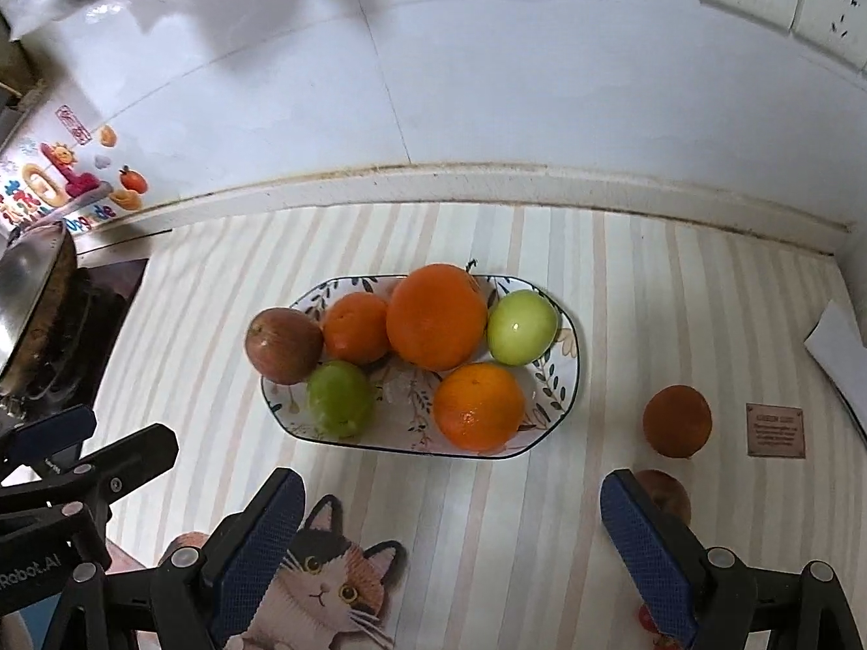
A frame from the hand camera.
**Question:** Keeping the flowered plate located at x=552, y=402 where it is, which way must the small brown card be moved to reach it, right or left?
**Answer:** Left

**Question:** To bring the biggest over to the small brown card, does the robot need to move it down or up in the image?
**Answer:** Down

**Question:** which way does the small brown card need to move to get to the biggest? left or right?
**Answer:** Left

**Question:** Is the biggest more than 3.5 cm wide?
**Answer:** Yes

